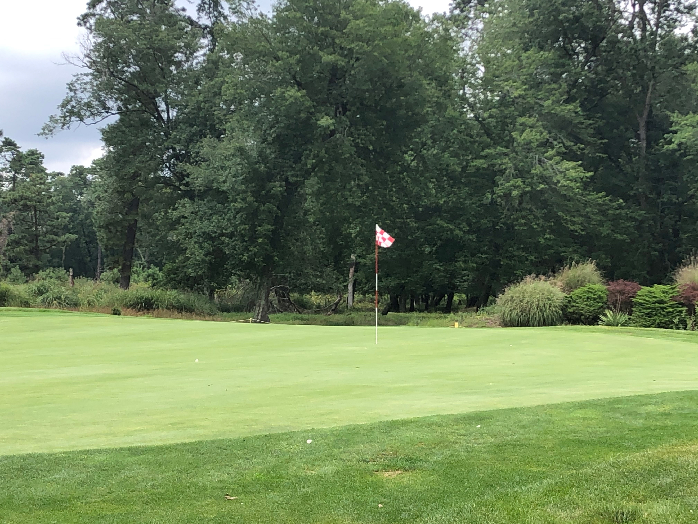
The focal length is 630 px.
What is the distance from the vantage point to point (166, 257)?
38.5 meters

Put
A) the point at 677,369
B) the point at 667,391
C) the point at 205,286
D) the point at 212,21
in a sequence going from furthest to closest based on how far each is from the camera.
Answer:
the point at 212,21 > the point at 205,286 > the point at 677,369 > the point at 667,391

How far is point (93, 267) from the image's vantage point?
70.2m

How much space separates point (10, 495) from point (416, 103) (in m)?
25.0

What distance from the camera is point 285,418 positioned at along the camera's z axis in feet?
17.8

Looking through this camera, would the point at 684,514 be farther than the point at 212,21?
No

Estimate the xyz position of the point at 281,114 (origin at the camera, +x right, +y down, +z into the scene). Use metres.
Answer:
(-2.73, -6.00, 25.56)

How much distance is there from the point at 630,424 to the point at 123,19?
34604 millimetres

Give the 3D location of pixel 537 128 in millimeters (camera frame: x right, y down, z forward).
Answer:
(8786, -6208, 29250)

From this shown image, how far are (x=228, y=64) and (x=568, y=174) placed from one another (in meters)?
16.0

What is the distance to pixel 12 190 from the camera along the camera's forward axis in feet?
164

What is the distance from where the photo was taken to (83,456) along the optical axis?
4.24 metres

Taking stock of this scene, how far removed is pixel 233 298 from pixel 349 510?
3172 cm

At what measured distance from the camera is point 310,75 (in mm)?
25906

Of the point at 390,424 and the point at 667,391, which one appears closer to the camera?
the point at 390,424

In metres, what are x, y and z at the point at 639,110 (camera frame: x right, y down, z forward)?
(15.66, -8.16, 33.91)

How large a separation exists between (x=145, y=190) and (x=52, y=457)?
103ft

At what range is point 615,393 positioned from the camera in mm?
6500

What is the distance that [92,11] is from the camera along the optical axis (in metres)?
35.7

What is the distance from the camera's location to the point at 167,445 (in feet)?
14.7

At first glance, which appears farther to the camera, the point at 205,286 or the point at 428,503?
the point at 205,286

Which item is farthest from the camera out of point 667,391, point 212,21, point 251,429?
point 212,21

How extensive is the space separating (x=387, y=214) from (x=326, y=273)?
6.02m
